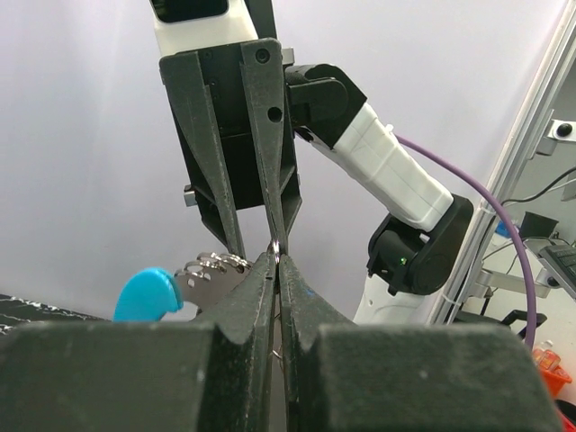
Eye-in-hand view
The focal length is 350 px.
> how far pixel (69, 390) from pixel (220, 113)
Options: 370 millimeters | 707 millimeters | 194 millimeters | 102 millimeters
194 millimeters
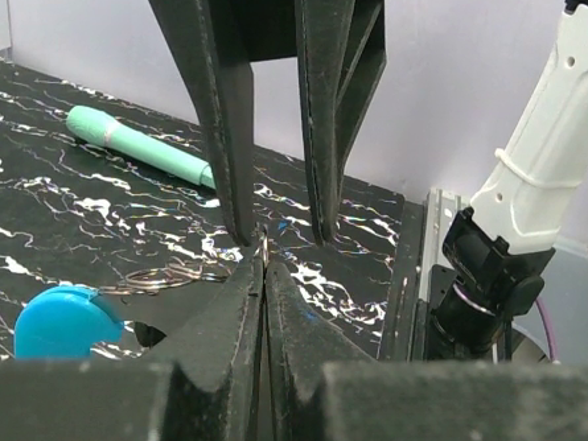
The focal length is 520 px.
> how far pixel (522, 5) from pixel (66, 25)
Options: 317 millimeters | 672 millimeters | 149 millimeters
672 millimeters
